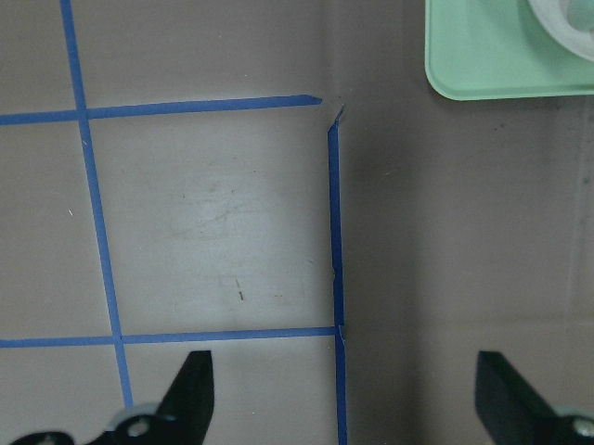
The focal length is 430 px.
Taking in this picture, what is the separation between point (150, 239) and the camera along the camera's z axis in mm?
431

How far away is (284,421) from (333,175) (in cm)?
27.5

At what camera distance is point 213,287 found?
44.1 cm

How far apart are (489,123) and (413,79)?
83mm

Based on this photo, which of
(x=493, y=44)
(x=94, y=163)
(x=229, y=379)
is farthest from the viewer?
(x=229, y=379)

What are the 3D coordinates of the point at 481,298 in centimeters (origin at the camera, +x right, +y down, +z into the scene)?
(18.5, 7.5, 43.8)

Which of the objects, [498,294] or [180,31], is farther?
[498,294]

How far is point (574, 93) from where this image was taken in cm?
38.4

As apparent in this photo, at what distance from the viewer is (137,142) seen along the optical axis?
0.412 meters

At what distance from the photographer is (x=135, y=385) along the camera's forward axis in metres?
0.467

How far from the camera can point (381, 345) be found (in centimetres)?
45.1

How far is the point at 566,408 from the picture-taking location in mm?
459

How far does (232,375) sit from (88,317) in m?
0.163

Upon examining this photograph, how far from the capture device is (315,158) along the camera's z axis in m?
0.411

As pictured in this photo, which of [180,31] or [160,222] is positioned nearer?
[180,31]

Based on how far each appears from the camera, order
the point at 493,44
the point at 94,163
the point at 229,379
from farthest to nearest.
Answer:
1. the point at 229,379
2. the point at 94,163
3. the point at 493,44

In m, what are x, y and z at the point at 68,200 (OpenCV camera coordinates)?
(-0.229, -0.023, 0.425)

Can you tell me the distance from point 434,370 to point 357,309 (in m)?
0.108

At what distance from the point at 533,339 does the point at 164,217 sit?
397mm

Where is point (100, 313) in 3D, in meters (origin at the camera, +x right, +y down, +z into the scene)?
(-0.208, 0.094, 0.450)

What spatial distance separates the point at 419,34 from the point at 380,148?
106mm

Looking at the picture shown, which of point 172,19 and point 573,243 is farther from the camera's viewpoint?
point 573,243

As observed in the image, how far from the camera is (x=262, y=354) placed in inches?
17.95
